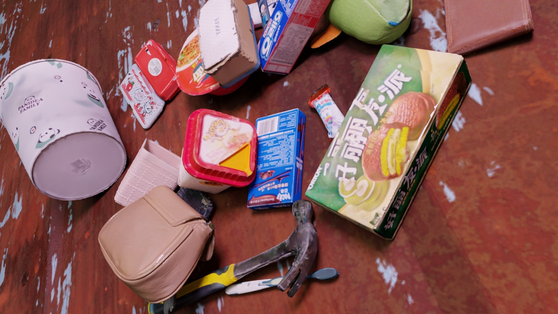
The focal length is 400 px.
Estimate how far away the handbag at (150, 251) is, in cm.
62.2
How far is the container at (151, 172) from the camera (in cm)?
73.4
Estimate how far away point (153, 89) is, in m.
0.910
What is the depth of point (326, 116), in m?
0.598
